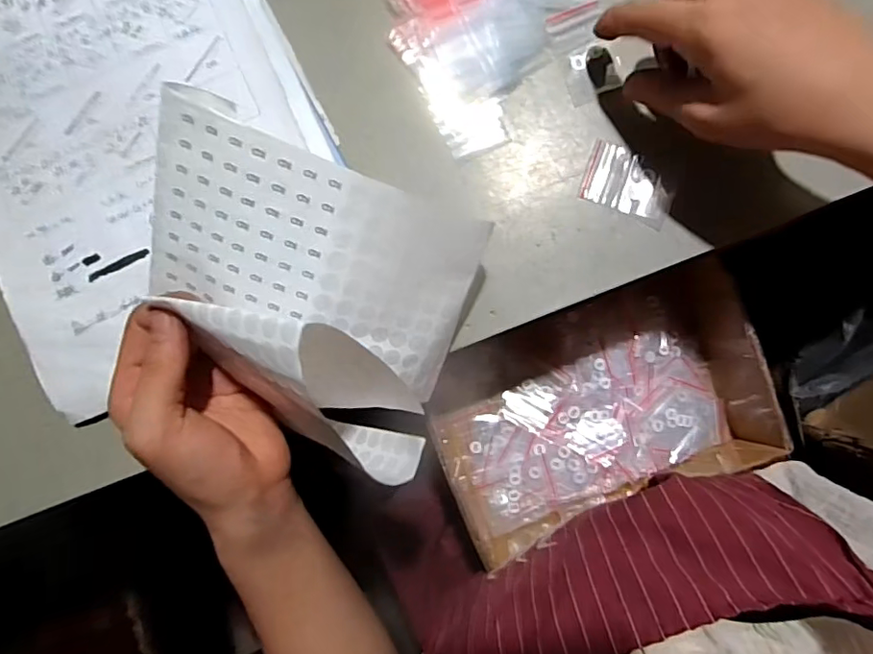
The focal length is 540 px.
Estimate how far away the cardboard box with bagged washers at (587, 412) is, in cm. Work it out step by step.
Edge pixels: (443, 472), (761, 351)
Physical span ≈ 28.1 cm
Span in pixels = √((761 - 443)² + (472 - 351)²) = 340 px
Distance from the camera = focal length × physical span / span in pixels = 540 × 28.1 / 340 = 44.6 cm
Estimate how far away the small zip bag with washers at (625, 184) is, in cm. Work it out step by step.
Edge pixels: (586, 167), (672, 201)
Physical span ≈ 6.0 cm
Span in pixels = √((672 - 586)² + (201 - 167)²) = 92 px
Distance from the camera = focal length × physical span / span in pixels = 540 × 6.0 / 92 = 35.2 cm
